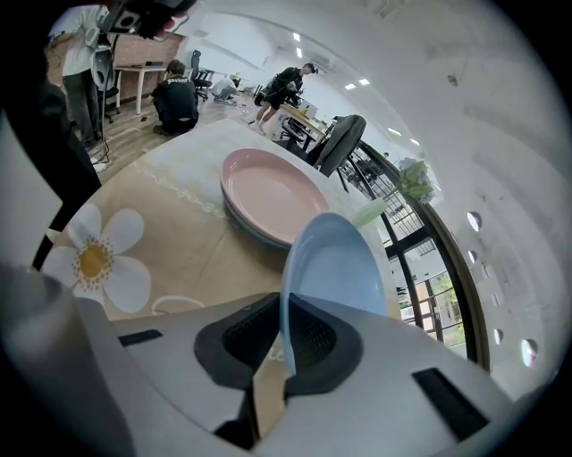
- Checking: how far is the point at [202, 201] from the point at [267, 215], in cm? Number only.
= 11
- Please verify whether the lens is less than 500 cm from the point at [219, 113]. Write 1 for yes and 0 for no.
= 1
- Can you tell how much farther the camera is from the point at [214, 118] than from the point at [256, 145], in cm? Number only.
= 156
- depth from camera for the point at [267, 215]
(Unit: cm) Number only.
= 24
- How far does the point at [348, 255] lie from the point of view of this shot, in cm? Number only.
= 18
